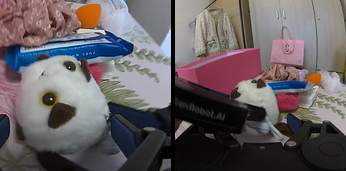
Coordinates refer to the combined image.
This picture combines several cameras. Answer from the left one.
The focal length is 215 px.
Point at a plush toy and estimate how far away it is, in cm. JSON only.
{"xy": [60, 103], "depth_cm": 12.6}
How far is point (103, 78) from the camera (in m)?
0.263
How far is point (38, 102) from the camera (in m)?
0.129
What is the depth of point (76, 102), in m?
0.129
